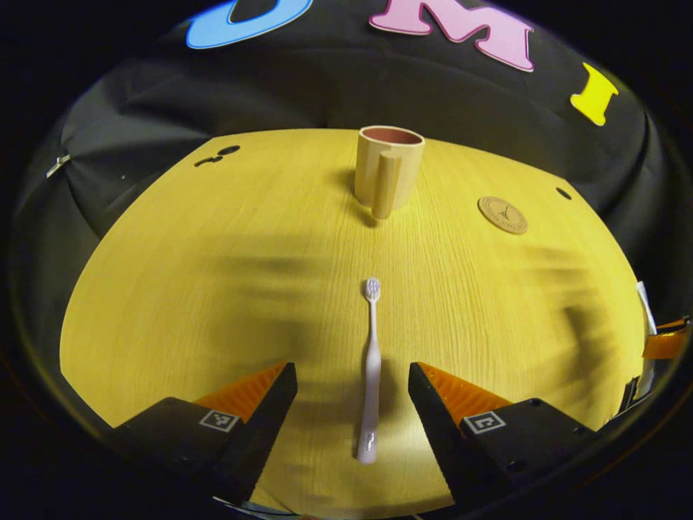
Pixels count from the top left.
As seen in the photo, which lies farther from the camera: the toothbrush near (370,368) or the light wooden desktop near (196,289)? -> light wooden desktop
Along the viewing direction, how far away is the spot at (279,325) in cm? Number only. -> 17
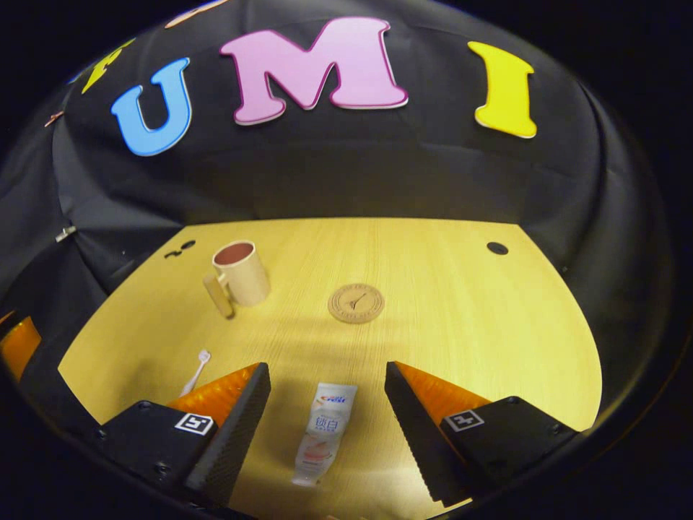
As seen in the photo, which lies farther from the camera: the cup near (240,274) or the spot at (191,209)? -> spot at (191,209)
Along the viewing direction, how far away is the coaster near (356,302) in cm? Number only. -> 37
